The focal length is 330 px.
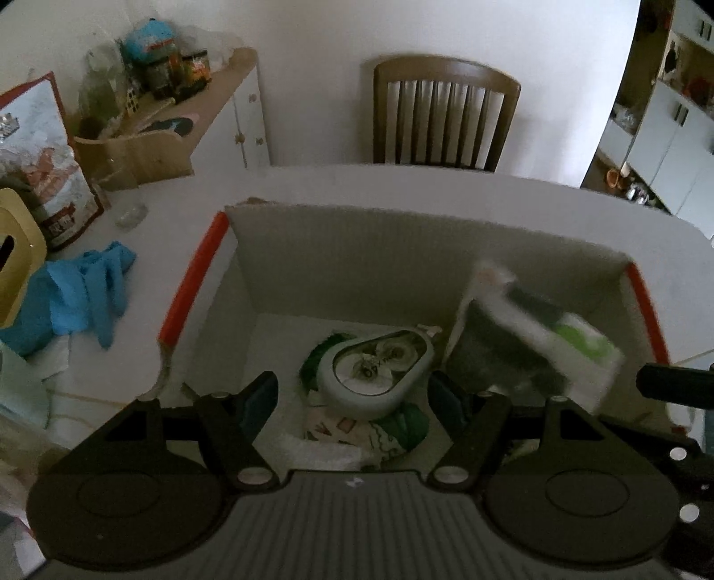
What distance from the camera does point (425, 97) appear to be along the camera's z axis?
831 mm

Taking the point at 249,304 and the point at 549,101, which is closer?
the point at 249,304

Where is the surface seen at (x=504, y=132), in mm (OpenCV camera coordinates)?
(466, -508, 866)

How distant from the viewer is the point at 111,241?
32.1 cm

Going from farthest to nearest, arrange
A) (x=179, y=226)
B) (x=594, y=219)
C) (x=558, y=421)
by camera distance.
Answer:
(x=594, y=219) → (x=179, y=226) → (x=558, y=421)

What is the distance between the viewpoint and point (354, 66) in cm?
79.9

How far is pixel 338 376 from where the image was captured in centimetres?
18.0

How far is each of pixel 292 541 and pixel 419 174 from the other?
16.07 inches

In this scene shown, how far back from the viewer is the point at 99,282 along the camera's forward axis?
248 mm

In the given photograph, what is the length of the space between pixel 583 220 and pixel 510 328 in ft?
1.067

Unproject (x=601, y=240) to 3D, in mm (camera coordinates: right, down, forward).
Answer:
(317, -72, 336)

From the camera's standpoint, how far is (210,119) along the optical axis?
473mm

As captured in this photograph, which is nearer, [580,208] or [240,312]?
[240,312]

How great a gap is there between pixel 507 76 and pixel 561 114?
352mm

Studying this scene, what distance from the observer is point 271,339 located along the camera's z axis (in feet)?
0.818

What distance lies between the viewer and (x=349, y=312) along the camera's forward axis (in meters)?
0.250

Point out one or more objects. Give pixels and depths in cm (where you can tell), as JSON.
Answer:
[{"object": "cluttered sideboard", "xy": [214, 112], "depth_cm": 49.4}, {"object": "white table", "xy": [446, 188], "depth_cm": 37.4}, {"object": "red-and-white bag", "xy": [49, 170]}, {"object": "yellow tissue box", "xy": [14, 259]}, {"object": "open cardboard box", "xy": [357, 250], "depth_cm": 20.4}, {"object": "wooden chair", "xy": [446, 116], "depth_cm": 88.1}]

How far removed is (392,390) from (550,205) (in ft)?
1.138
